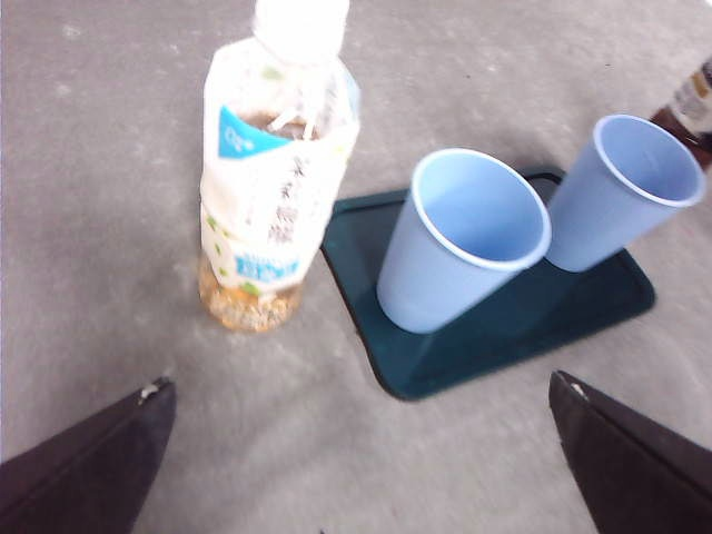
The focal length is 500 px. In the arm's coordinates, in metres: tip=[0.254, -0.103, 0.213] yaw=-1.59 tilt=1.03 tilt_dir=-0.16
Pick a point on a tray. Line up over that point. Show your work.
Tray: pixel (550, 306)
Where the gripper would land: below the picture
Offset right in the picture ≈ 0.196 m
Offset up in the picture ≈ 0.174 m
Picture right, in the arm's axes = (cos(yaw), sin(yaw)) = (cos(-1.59), sin(-1.59)) = (-0.019, -1.000)
Picture up, in the arm's axes = (-sin(yaw), cos(yaw)) = (1.000, -0.019)
Move = offset right × picture right + offset up × picture up = 0.196 × (-0.019, -1.000) + 0.174 × (1.000, -0.019) = (0.170, -0.199) m
New position = tip + move = (0.254, -0.103) + (0.170, -0.199) = (0.424, -0.302) m
Length of the move = √(0.170² + (-0.199)²) = 0.262 m
Lined up to begin with (within 0.02 m)? 0.262 ≥ 0.02, so no
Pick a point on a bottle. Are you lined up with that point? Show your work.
Bottle: pixel (280, 122)
Where the gripper would land: below the picture
Offset right in the picture ≈ -0.031 m
Offset up in the picture ≈ 0.109 m
Picture right, in the arm's axes = (cos(yaw), sin(yaw)) = (cos(-1.59), sin(-1.59)) = (-0.019, -1.000)
Picture up, in the arm's axes = (-sin(yaw), cos(yaw)) = (1.000, -0.019)
Move = offset right × picture right + offset up × picture up = -0.031 × (-0.019, -1.000) + 0.109 × (1.000, -0.019) = (0.110, 0.029) m
New position = tip + move = (0.254, -0.103) + (0.110, 0.029) = (0.364, -0.074) m
Length of the move = √(0.110² + 0.029²) = 0.114 m
Lined up (within 0.02 m)? 0.114 ≥ 0.02, so no
